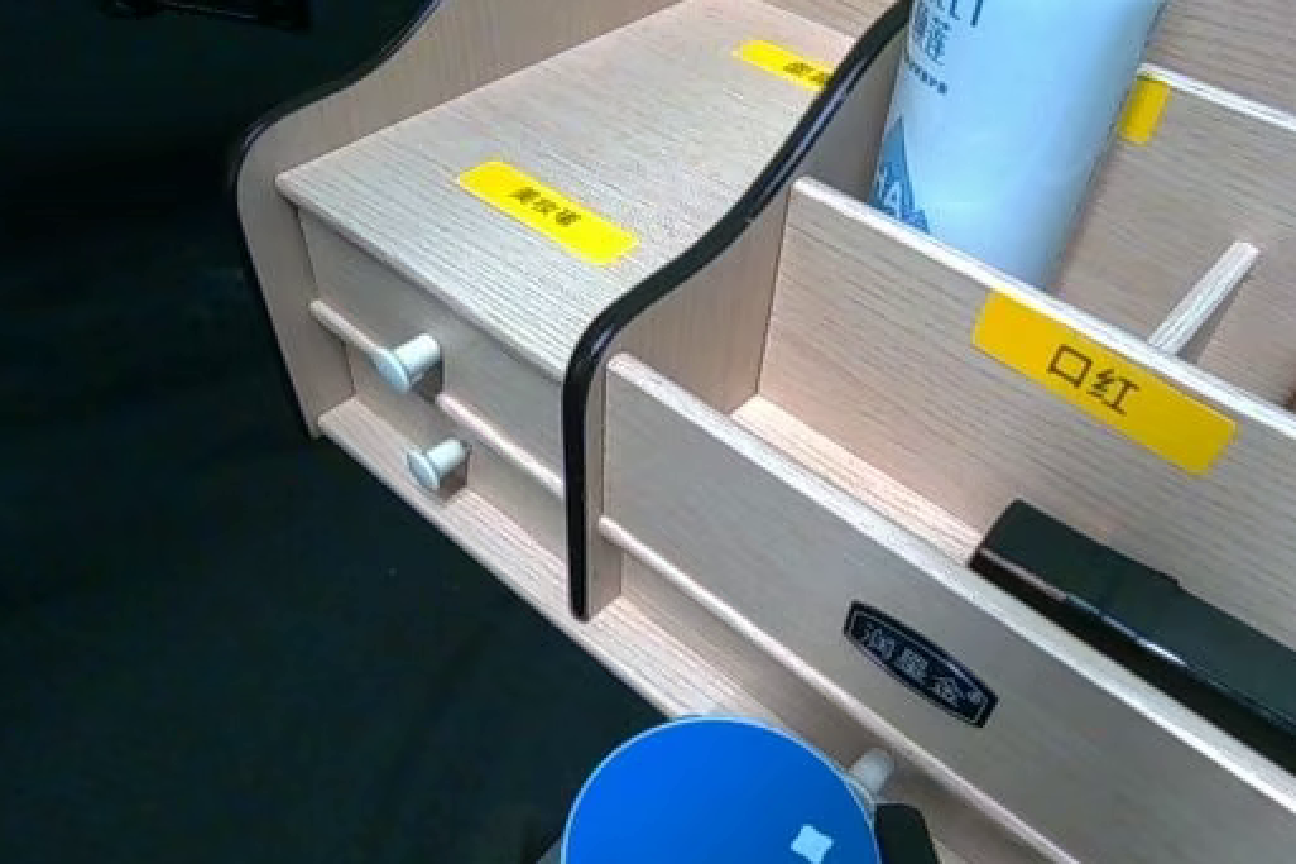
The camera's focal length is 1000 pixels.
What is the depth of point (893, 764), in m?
0.210
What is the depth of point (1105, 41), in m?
0.170
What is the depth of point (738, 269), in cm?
21.2
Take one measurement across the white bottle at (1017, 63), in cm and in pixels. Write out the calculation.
Physical size ≈ 4.2 cm
Opposite edges: (912, 20), (1119, 106)
Apparent size = √((1119 − 912)² + (106 − 20)²) = 224 px
